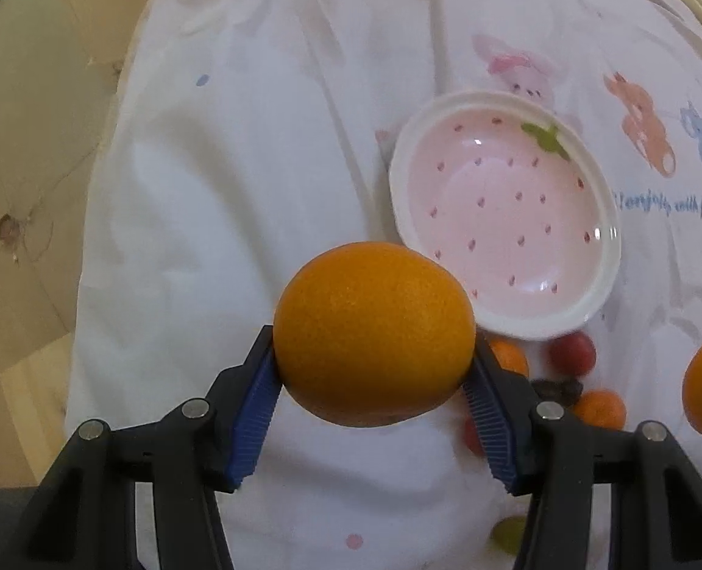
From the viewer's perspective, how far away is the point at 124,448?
0.222ft

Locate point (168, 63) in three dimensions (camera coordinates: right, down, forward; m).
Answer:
(-0.148, -0.169, 0.233)

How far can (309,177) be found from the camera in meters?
0.235

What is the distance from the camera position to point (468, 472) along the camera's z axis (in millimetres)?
212

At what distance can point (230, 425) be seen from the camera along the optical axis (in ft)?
0.247

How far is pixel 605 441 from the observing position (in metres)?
0.065

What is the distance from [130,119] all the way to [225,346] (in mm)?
188

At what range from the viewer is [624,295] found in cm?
25.5

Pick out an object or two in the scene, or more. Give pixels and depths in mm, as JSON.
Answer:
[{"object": "small mandarin", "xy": [601, 408], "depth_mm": 209}, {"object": "strawberry-patterned plate", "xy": [601, 290], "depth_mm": 238}, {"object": "bedsheet", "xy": [260, 143], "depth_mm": 223}, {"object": "red cherry tomato", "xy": [571, 352], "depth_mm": 228}]

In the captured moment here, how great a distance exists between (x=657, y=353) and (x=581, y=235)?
13.3 centimetres

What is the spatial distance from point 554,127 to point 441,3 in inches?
6.52

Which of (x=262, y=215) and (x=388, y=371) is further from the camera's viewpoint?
(x=262, y=215)

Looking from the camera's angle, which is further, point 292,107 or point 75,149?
point 75,149

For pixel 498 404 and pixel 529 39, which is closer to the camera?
pixel 498 404

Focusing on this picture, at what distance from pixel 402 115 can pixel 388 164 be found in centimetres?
4.8

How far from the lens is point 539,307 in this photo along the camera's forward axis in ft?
0.796

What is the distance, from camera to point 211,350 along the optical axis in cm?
19.4

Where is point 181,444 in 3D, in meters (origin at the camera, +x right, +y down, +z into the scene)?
(-0.035, 0.033, 0.066)
